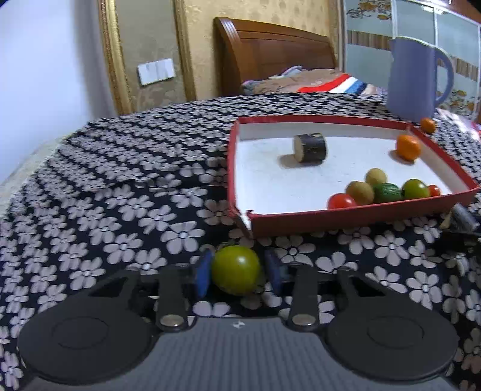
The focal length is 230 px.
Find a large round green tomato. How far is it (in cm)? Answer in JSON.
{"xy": [236, 266], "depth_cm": 13.0}
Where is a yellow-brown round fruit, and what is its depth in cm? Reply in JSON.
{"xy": [375, 177], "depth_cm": 20.6}
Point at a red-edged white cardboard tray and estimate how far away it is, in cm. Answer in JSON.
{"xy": [278, 194], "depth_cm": 22.5}
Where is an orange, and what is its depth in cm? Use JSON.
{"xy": [408, 147], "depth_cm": 25.3}
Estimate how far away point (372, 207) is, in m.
0.161
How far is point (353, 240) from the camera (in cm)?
17.6
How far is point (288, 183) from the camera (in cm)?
23.9
